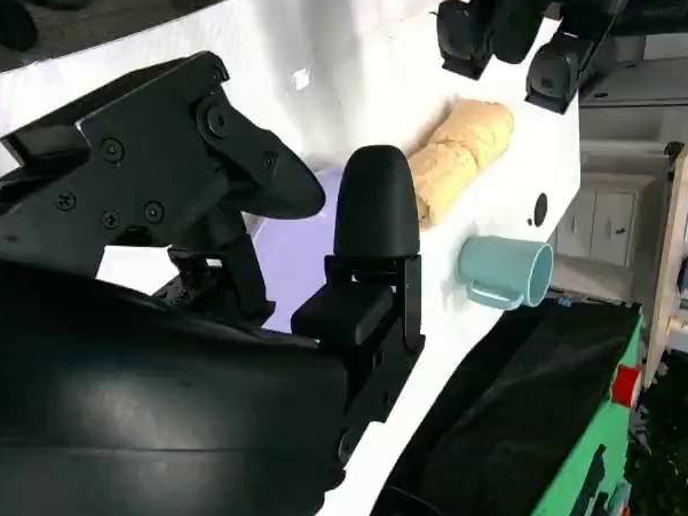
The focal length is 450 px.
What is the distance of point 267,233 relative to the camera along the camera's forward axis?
345 millimetres

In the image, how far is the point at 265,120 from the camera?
1.098 ft

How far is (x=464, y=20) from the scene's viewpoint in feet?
0.896

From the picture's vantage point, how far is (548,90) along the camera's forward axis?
28.6cm

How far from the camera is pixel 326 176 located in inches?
14.19

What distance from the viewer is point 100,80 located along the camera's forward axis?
0.252 meters

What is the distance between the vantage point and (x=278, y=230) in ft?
1.157
